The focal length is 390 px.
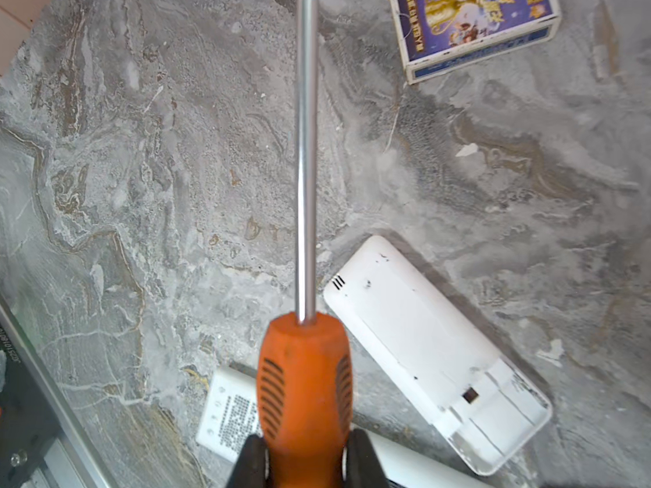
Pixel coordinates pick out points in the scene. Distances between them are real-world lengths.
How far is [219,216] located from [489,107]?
0.203 m

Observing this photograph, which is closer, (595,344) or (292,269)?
(595,344)

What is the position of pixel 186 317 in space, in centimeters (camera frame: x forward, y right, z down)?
(29.5, -10.8, 5.3)

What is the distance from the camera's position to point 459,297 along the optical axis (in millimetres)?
240

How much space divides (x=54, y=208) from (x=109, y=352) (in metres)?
0.151

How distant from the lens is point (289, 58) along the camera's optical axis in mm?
304

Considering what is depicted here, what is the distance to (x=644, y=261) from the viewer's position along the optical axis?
0.216 meters

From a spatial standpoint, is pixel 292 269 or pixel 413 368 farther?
pixel 292 269

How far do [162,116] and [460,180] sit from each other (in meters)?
0.255

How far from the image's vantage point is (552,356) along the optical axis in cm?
22.1

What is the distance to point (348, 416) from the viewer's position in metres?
0.089

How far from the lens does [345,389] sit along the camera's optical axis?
0.089m

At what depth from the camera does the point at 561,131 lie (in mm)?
237

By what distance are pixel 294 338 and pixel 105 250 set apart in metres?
0.310

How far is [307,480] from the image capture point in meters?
0.081

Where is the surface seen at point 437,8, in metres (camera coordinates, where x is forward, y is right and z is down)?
(0.253, 0.071, -0.142)

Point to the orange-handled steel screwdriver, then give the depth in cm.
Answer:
(305, 391), 8.2 cm

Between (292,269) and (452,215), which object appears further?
(292,269)
